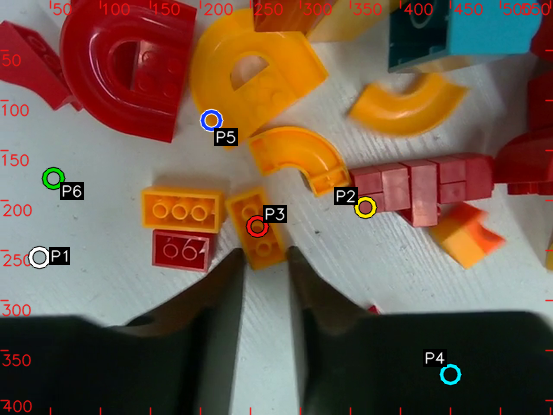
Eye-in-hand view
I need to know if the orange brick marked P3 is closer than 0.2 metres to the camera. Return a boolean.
True
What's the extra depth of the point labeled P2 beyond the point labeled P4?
0.10 metres.
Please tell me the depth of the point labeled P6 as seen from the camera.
0.15 metres.
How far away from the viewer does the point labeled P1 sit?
0.16 metres.
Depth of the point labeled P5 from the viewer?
0.13 metres.
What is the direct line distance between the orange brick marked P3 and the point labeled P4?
0.12 metres.
